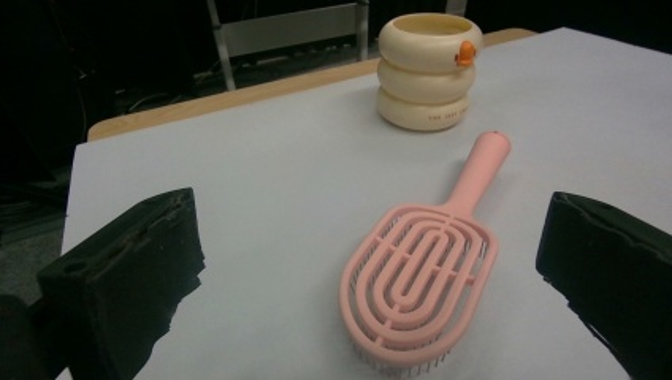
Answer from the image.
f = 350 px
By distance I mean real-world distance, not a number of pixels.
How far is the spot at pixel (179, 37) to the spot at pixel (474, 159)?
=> 162.1 cm
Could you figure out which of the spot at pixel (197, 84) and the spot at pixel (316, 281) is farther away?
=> the spot at pixel (197, 84)
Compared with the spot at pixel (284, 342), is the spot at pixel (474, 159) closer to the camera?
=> no
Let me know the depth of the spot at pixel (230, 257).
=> 25.4 cm
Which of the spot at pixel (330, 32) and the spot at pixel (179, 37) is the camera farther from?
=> the spot at pixel (330, 32)
